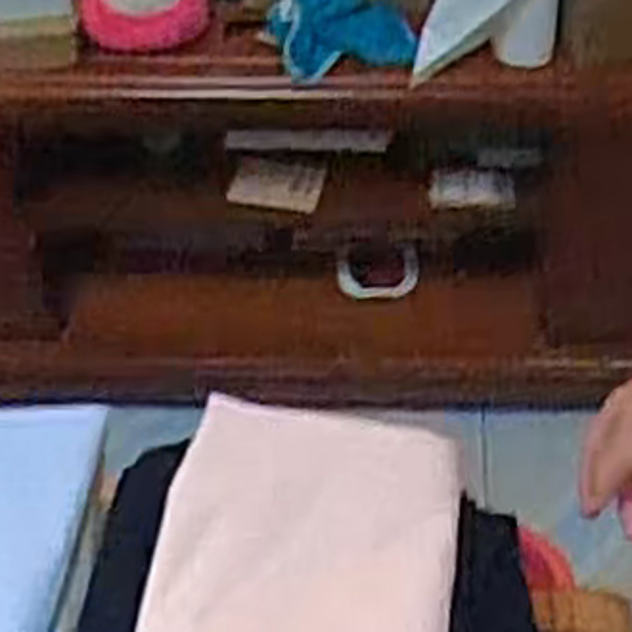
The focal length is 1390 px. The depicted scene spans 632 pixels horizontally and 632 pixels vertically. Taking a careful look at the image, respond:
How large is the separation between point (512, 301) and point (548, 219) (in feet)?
0.484

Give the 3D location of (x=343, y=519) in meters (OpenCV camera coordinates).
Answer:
(0.016, 0.112, 0.775)

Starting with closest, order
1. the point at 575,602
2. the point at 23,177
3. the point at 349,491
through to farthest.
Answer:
1. the point at 349,491
2. the point at 575,602
3. the point at 23,177

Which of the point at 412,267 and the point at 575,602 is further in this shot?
the point at 412,267

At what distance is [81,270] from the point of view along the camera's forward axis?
161.8cm

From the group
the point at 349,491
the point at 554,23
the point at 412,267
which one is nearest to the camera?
the point at 349,491

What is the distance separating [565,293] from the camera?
1.530 metres

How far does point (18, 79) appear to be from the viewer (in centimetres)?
128.0

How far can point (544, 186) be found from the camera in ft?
4.615

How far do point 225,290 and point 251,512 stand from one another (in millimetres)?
911

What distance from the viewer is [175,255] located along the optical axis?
1610 mm

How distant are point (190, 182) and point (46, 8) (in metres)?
0.284

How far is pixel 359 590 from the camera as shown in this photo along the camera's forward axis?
2.470 feet

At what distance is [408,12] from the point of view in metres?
1.246

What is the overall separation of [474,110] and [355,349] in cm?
44.5

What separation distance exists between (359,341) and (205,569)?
951mm

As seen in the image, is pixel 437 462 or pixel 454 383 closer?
pixel 437 462

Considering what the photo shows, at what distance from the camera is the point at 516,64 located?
1.258 meters

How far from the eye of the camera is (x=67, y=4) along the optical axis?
4.131ft

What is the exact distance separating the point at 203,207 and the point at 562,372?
0.457 m

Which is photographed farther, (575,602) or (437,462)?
(575,602)

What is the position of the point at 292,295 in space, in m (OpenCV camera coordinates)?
(-0.028, -0.024, 1.669)

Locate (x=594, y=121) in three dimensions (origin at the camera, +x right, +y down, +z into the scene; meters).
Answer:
(0.262, -0.183, 1.296)
